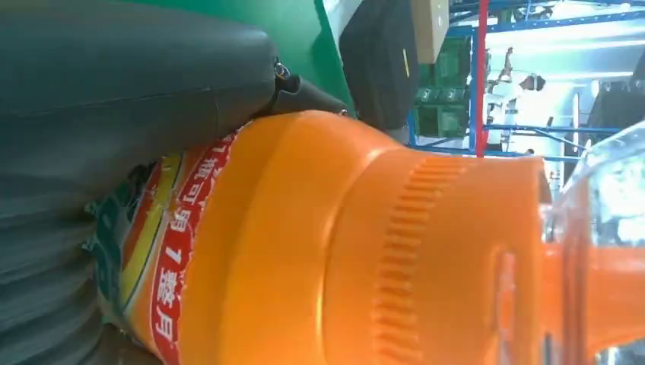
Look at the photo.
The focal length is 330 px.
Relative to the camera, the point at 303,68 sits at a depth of 22.3 inches.
